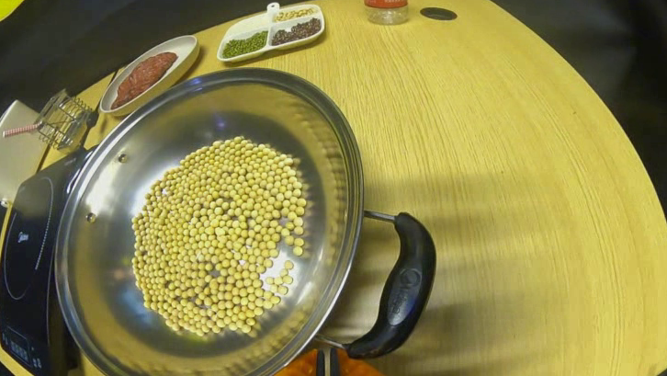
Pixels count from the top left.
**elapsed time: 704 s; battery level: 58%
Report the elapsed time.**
The elapsed time is 704 s.

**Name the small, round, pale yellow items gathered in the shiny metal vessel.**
Dried beans, likely soybeans

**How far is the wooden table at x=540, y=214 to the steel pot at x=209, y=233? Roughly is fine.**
Estimated: 0.27m.

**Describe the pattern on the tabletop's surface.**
The tabletop has a light, yellowish wood grain with fine streaks.

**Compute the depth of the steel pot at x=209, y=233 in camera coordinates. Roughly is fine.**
I'd estimate 0.22m.

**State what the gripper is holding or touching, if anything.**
No gripper can be clearly seen holding anything, though something dark and orange shows at the bottom edge beside the pan.

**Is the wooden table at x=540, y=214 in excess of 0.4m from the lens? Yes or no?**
No

